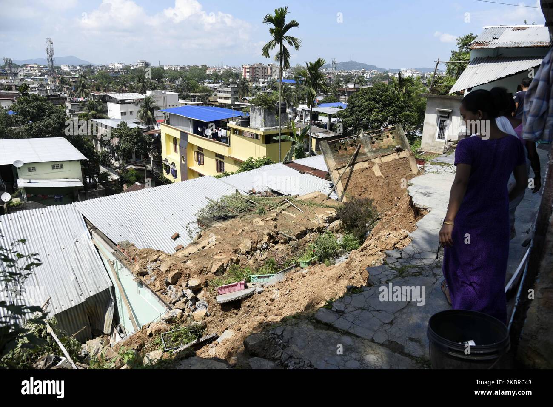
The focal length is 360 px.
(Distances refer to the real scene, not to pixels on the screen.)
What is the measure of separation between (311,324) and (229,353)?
889 mm

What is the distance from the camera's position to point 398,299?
3.95 metres

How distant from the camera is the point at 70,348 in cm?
611

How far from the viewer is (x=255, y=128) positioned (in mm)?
24250

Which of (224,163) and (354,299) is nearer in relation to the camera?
(354,299)

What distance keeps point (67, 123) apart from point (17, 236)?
88.7 ft

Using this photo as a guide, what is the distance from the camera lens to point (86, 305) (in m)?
8.13

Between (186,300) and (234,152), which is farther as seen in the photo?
(234,152)

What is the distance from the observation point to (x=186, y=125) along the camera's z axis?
29.7m

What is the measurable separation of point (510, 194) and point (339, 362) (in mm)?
1930

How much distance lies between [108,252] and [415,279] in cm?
730

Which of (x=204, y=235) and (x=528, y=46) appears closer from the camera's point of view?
(x=204, y=235)

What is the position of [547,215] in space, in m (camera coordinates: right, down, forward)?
(1.79, 0.08, 2.38)

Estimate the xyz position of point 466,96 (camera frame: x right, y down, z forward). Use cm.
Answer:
(133, -75, 252)

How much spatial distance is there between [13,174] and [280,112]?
17.3 m

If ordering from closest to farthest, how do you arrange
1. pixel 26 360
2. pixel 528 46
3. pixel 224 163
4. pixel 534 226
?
pixel 534 226, pixel 26 360, pixel 528 46, pixel 224 163

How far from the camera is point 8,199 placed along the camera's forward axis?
57.1ft

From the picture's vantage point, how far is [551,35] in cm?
307

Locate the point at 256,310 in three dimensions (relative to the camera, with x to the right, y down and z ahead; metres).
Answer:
(-0.28, 1.52, 5.13)

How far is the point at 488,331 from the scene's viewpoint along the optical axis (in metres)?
2.35

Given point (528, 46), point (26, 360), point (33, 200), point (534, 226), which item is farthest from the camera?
point (33, 200)

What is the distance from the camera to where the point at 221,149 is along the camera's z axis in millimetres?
26938

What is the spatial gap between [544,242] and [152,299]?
629 cm
